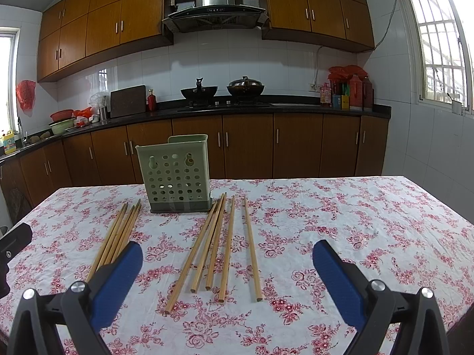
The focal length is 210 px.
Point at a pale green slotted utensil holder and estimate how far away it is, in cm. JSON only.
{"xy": [174, 168], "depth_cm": 36.8}
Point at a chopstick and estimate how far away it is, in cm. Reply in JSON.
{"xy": [248, 222], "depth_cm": 36.5}
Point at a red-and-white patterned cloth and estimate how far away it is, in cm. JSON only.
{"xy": [276, 348], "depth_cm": 15.5}
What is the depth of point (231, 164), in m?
1.59
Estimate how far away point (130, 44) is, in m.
1.37
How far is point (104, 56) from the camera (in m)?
1.47
